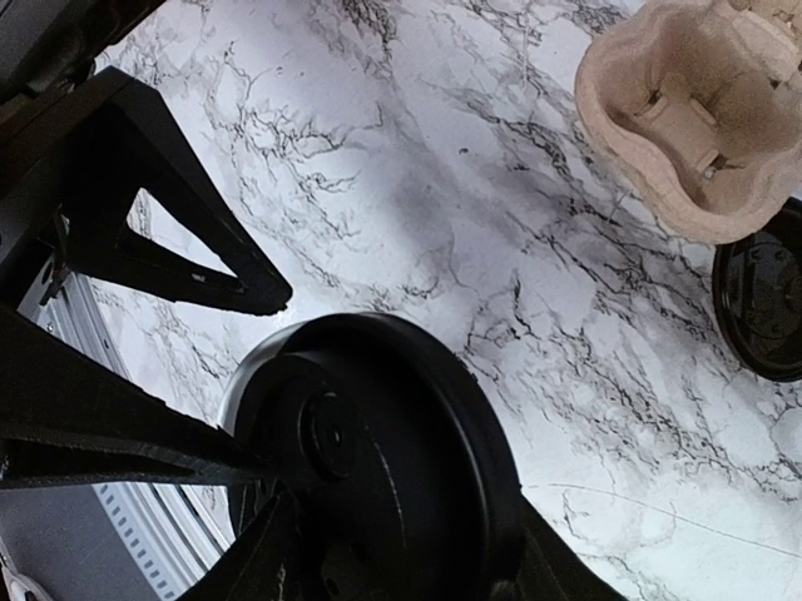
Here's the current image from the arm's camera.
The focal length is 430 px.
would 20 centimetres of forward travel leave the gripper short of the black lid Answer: No
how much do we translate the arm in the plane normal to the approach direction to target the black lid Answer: Right: 18.5 centimetres and up: 2.9 centimetres
